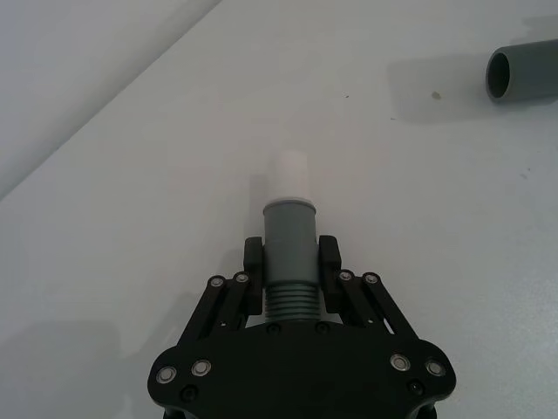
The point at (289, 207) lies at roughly 16.7 centimetres from the camera.
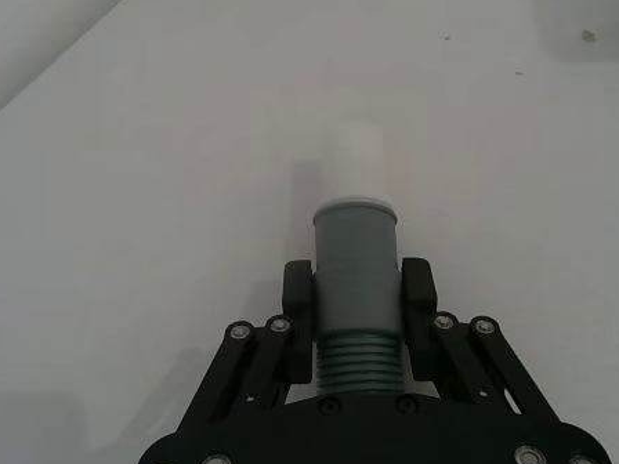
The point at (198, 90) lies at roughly 16.0 centimetres from the camera.
